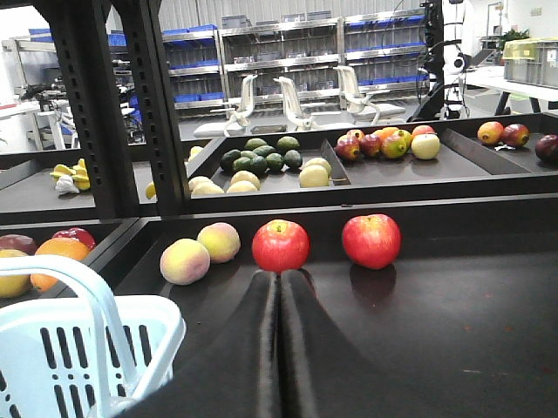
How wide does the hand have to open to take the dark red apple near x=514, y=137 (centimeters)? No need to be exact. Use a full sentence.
The real width of the dark red apple near x=514, y=137 is roughly 7 centimetres.
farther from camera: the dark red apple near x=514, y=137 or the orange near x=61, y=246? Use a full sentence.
In this photo, of the dark red apple near x=514, y=137 and the orange near x=61, y=246, the more distant one is the dark red apple.
